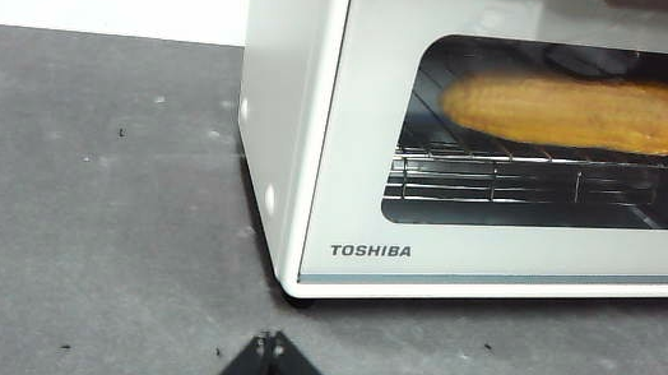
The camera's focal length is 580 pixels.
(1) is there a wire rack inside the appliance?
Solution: Yes, there's a metal wire rack visible through the window.
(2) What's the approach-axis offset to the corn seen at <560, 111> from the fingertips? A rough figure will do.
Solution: Approx. 15 cm.
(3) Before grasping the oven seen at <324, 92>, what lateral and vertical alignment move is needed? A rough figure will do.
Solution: Go 2 cm right and 4 cm up.
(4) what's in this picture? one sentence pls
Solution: A white Toshiba toaster oven sits on a grey surface with a yellow, corn-like item on the rack inside, and dark gripper tips show at the bottom edge.
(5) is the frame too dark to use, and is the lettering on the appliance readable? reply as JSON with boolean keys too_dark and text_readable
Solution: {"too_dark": false, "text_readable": true}
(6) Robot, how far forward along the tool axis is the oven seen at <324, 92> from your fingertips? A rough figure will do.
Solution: 13 cm along the approach axis.
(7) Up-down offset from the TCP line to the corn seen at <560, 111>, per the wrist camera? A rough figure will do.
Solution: Estimate: 3 cm up.
